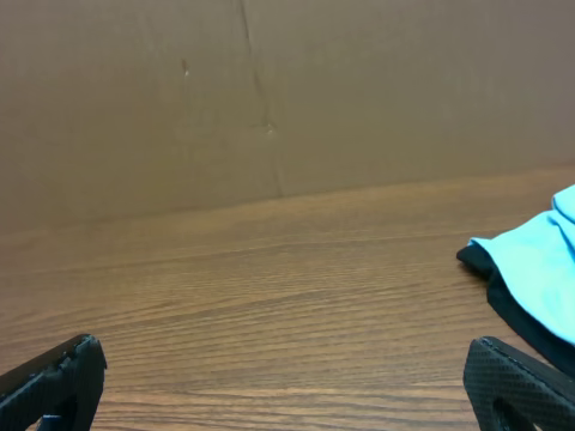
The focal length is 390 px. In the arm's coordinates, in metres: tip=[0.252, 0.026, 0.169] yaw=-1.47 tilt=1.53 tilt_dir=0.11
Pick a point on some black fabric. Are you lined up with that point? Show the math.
Black fabric: at (563, 354)
Going straight down, the gripper lands: below the picture
Gap right in the picture ≈ 0.176 m
Gap up in the picture ≈ 0.137 m
Picture right, in the arm's axes = (cos(yaw), sin(yaw)) = (cos(-1.47), sin(-1.47)) = (0.101, -0.995)
Picture up, in the arm's axes = (-sin(yaw), cos(yaw)) = (0.995, 0.101)
Move = gap right × picture right + gap up × picture up = 0.176 × (0.101, -0.995) + 0.137 × (0.995, 0.101) = (0.154, -0.161) m
New position = tip + move = (0.252, 0.026) + (0.154, -0.161) = (0.406, -0.135) m
Distance to move = √(0.154² + (-0.161)²) = 0.223 m
Lined up (within 0.02 m)? 0.223 ≥ 0.02, so no
